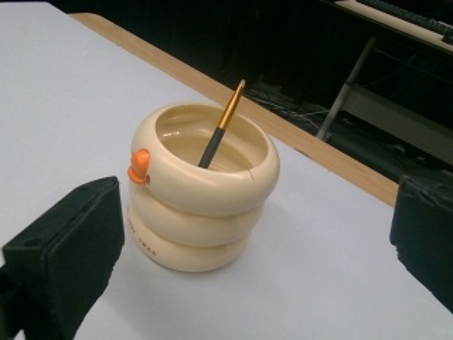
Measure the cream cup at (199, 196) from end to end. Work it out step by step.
Physical size ≈ 12.7 cm
Opposite edges: (187, 270), (214, 106)
Size in pixels = sqrt((214 - 187)^2 + (270 - 106)^2) = 166 px
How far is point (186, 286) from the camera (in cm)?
22.8
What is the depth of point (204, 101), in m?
0.44
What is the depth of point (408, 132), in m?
1.61
